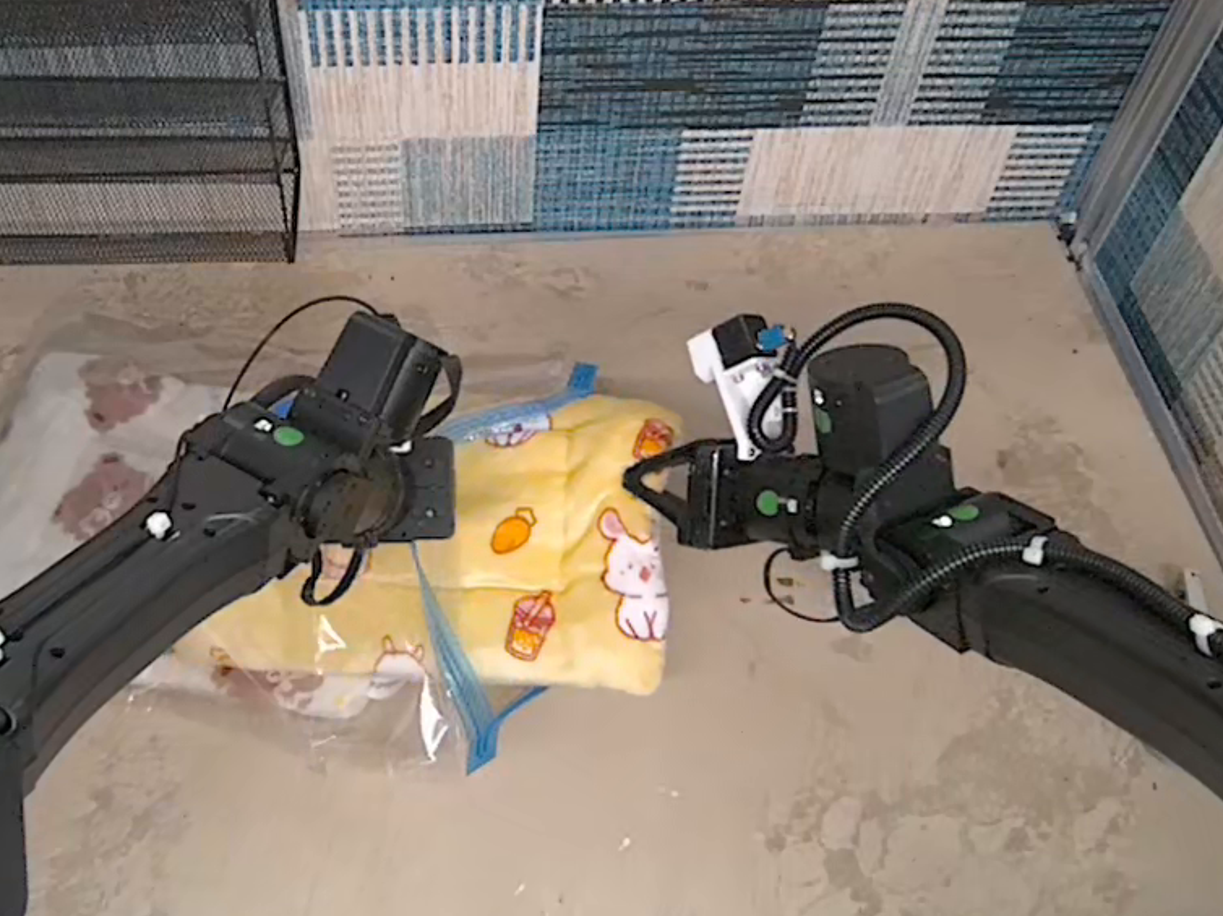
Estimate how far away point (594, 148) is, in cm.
118.8
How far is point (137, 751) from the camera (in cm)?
91.1
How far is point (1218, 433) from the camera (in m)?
1.07
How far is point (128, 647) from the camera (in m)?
0.63
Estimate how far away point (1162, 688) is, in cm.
52.6
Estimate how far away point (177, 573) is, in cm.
54.1
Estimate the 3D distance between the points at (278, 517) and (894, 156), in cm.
85.2
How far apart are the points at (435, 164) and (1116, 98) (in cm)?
64.2
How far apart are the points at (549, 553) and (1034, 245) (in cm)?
68.6
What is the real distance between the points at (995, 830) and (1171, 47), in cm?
68.2
